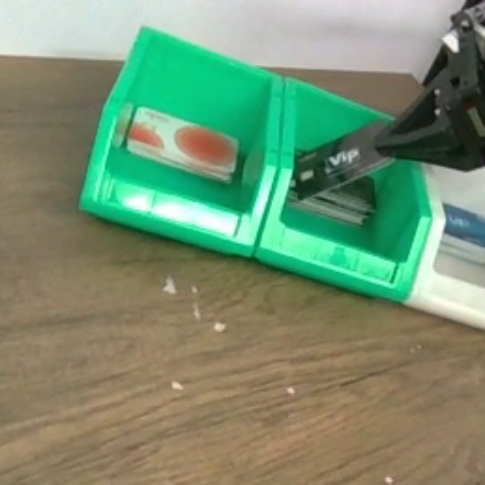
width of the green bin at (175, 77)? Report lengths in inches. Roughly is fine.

5 inches.

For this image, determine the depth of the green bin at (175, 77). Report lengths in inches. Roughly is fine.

24 inches.

